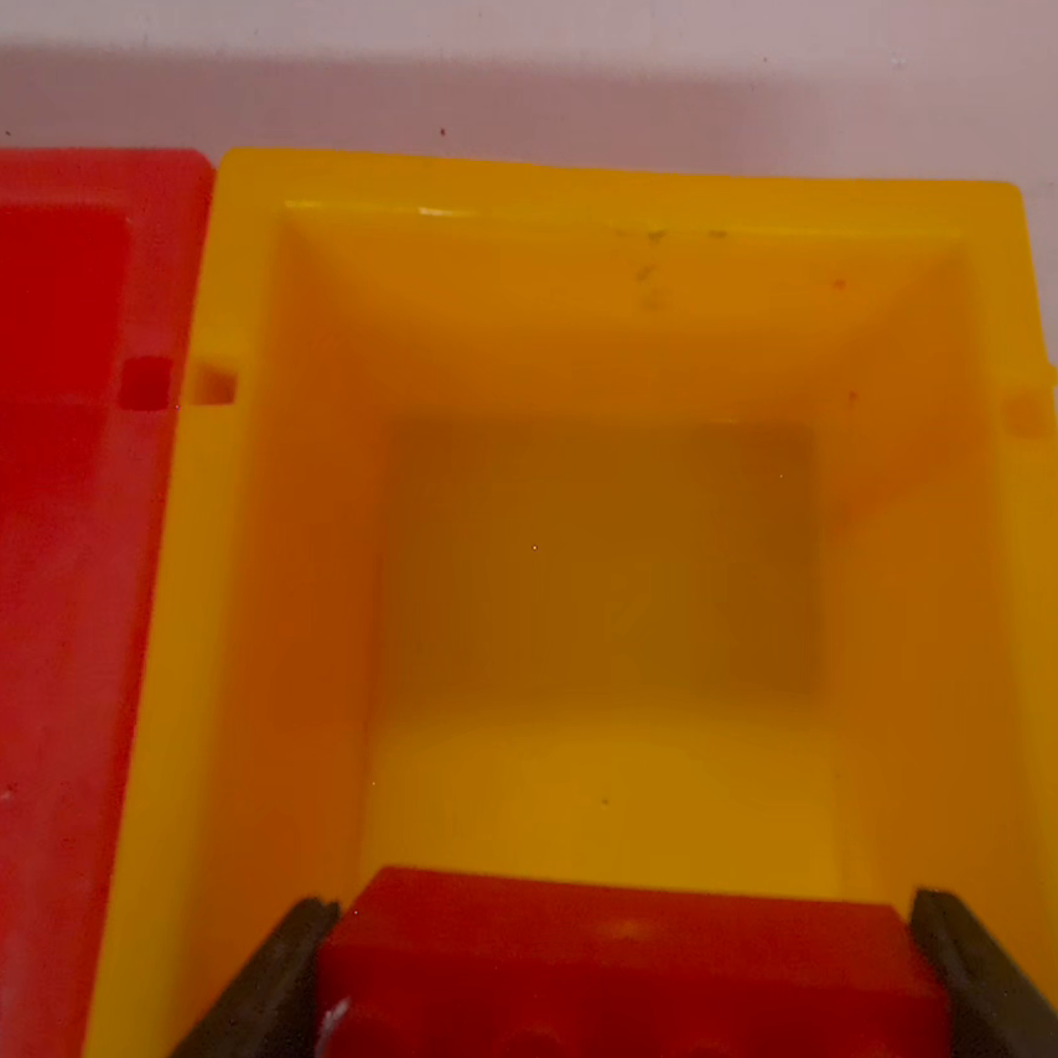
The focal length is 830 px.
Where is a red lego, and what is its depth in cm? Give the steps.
Pixel: (628, 1027)
Edge pixels: (320, 1041), (949, 1041)
Apparent size = 949 - 320 = 629 px
Physical size ≈ 5.7 cm
Distance = focal length · physical size / apparent size = 830 · 5.7 / 629 = 7.5 cm
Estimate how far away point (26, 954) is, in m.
0.095
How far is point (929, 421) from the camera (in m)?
0.132
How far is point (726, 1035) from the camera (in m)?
0.074
